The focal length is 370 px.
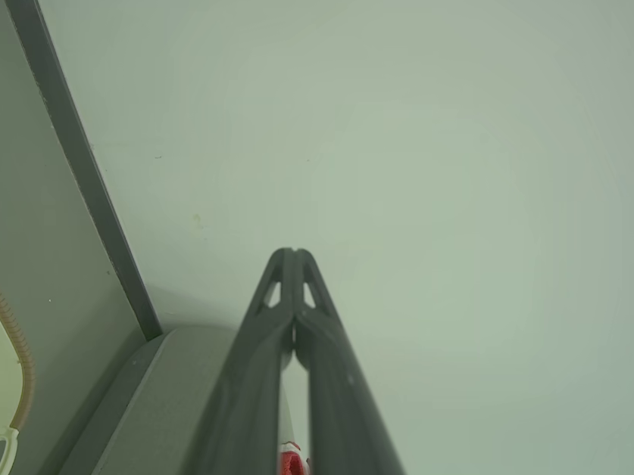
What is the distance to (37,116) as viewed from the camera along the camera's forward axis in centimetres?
52.9

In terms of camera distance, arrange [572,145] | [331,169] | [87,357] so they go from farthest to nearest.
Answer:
[87,357] → [331,169] → [572,145]

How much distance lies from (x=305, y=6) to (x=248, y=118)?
0.166 m

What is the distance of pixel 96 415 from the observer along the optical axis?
634 millimetres

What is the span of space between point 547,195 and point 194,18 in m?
0.522

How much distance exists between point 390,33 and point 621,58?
0.260m

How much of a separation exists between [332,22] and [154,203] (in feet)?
1.344

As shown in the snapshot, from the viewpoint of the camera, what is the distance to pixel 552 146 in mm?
468

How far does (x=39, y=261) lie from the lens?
21.26 inches

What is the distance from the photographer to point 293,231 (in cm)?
65.3

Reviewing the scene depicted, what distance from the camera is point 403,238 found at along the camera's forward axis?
23.63 inches

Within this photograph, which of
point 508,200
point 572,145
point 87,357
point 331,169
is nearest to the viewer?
point 572,145

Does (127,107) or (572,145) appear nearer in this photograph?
(572,145)

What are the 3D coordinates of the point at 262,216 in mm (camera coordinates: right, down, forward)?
(-94, -36, 632)

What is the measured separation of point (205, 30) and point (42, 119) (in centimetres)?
29.3

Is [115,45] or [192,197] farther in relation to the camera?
[192,197]

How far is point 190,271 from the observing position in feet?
2.330

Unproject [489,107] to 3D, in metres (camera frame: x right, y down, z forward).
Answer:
(0.221, -0.168, 0.492)

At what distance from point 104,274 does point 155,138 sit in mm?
282

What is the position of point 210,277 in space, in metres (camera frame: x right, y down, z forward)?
(-0.212, 0.081, 0.718)

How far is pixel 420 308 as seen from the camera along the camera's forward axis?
2.105 feet

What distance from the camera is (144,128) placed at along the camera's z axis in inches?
22.22

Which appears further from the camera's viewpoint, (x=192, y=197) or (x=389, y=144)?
(x=192, y=197)
